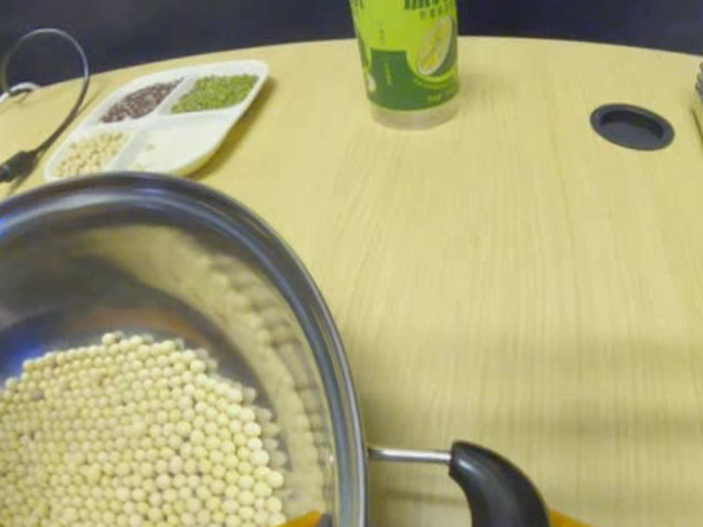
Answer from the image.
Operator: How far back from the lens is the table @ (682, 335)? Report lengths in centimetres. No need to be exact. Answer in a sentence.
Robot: The table @ (682, 335) lies at roughly 20 centimetres from the camera.
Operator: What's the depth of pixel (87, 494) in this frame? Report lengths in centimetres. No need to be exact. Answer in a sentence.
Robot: Pixel (87, 494) appears at a camera distance of 19 centimetres.
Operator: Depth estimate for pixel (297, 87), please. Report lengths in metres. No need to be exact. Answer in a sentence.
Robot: Looking through the camera, pixel (297, 87) is about 0.41 metres away.
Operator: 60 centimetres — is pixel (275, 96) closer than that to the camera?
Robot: yes
